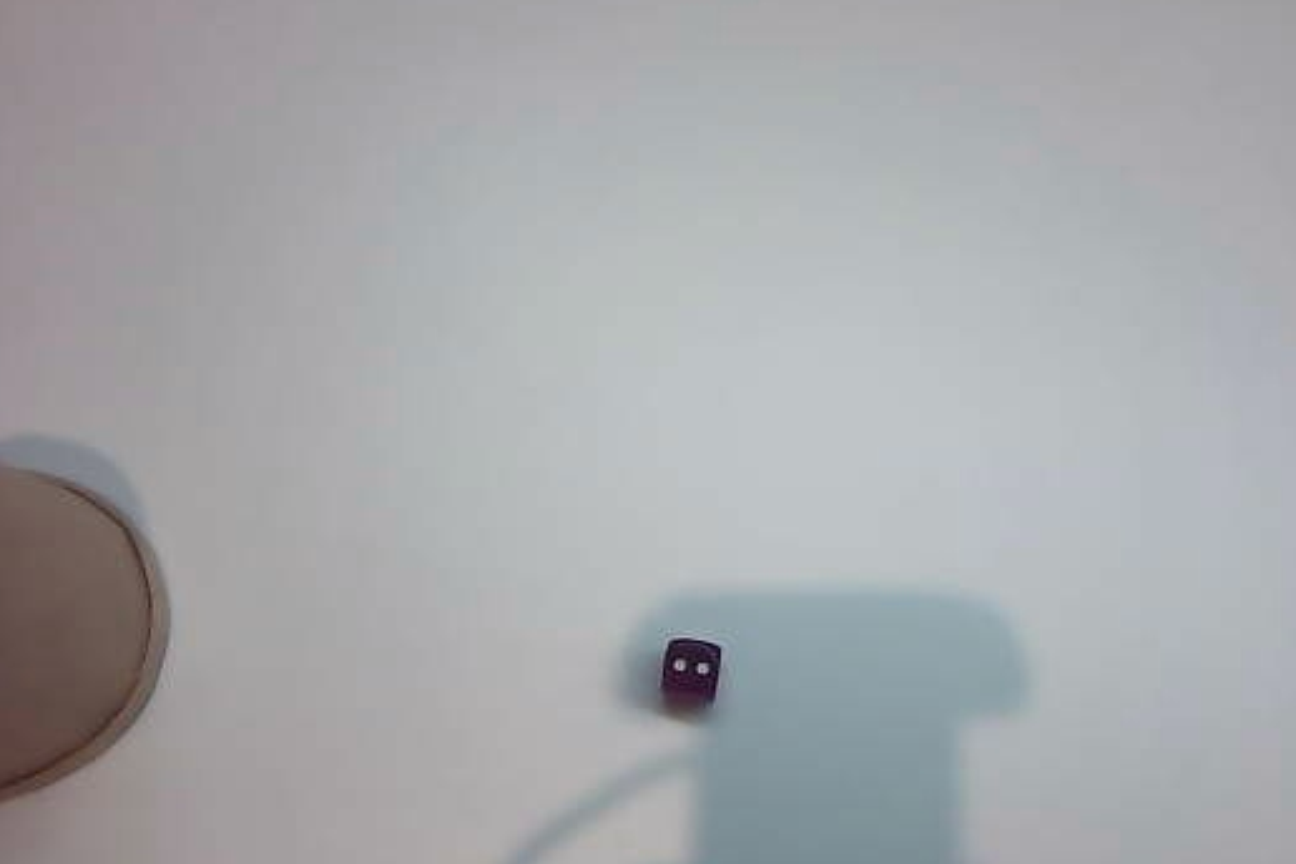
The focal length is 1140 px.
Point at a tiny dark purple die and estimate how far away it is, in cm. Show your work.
Pixel: (689, 659)
Edges: (690, 639), (690, 702)
Span in pixels = 702 - 639 = 63 px
True span ≈ 1.3 cm
Distance from the camera = focal length · true span / span in pixels = 1140 · 1.3 / 63 = 23.5 cm
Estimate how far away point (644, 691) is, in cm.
25.5
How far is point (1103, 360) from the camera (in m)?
0.28
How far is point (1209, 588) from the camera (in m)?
0.27
